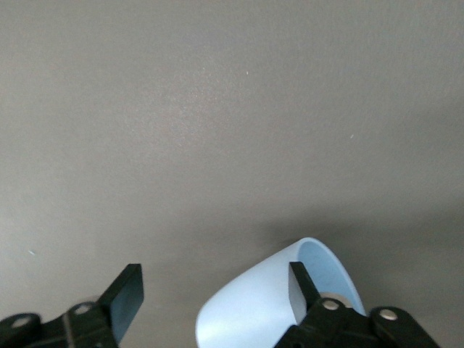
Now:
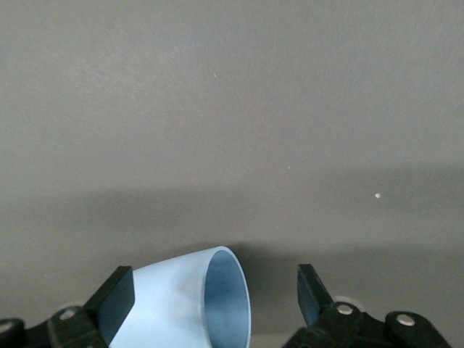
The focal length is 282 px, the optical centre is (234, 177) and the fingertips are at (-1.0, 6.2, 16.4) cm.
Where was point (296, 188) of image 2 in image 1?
[367, 155]
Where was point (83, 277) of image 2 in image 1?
[187, 301]
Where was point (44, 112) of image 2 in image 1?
[115, 161]
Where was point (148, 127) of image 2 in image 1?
[202, 145]
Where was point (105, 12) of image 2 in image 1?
[137, 57]
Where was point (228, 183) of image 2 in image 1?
[294, 173]
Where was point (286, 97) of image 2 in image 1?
[325, 66]
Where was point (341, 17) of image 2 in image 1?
out of view
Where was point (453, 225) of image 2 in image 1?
out of view
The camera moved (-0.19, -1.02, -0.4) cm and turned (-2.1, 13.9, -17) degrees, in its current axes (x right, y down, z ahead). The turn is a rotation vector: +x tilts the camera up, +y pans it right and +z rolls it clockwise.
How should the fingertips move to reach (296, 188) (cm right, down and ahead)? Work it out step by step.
Match in image 1: (367, 155)
Lens distortion: small
With the camera's turn undone = (367, 155) rotated by (2.1, -13.9, 17) degrees = (294, 174)
Disparity in y = 174 − 188 = -14 px
Pixels from centre = 174 − 177 = -3 px
Depth = (focal length × move down − pixels from centre × move ahead) ÷ disparity = (282 × (-1.02) − (-3) × (-0.4)) ÷ (-14) = (-287.64 − 1.2) ÷ (-14) = -288.84 ÷ (-14) = 20.6 cm
Right of the camera = (x − centre x) × depth ÷ focal length = (296 − 234) × 20.6 ÷ 282 = 4.5 cm
Down from the camera = (y − centre y) × depth ÷ focal length = (188 − 177) × 20.6 ÷ 282 = 0.8 cm
Offset = (right, down, depth) − fingertips = (4.5, 0.8, 20.6) − (-1.0, 6.2, 16.4) = (5.5, -5.4, 4.2) cm
Between the fingers? no
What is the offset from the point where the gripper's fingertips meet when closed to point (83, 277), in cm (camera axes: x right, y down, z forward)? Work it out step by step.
Match in image 1: (187, 301)
Lens distortion: small
With the camera's turn undone = (187, 301) rotated by (2.1, -13.9, 17) degrees = (78, 268)
Disparity in y = 268 − 277 = -9 px, too small to triangulate
Estimated depth ≈ 25.9 cm
Right of the camera ≈ -14.1 cm
Down from the camera ≈ 9.3 cm
Offset = (right, down, depth) − fingertips = (-14.1, 9.3, 25.9) − (-1.0, 6.2, 16.4) = (-13.1, 3.1, 9.5) cm
Between the fingers? no
